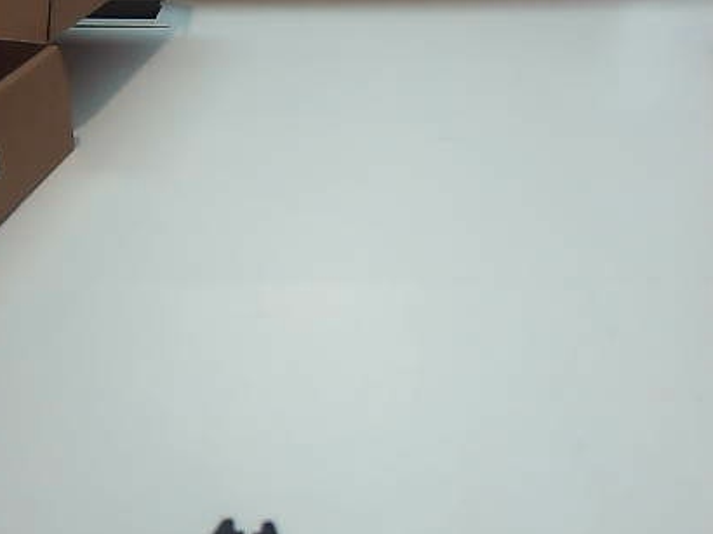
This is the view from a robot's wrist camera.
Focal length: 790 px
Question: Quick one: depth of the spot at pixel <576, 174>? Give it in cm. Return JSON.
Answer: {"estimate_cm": 43.1}

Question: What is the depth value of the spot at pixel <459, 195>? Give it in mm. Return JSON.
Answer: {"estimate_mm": 411}

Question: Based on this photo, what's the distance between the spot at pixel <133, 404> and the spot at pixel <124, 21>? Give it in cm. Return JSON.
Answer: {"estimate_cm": 41.6}

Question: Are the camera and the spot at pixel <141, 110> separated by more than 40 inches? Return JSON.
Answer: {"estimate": false}

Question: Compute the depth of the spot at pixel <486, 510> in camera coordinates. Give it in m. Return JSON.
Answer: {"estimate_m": 0.256}

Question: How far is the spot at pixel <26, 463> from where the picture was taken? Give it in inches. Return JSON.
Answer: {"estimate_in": 10.4}

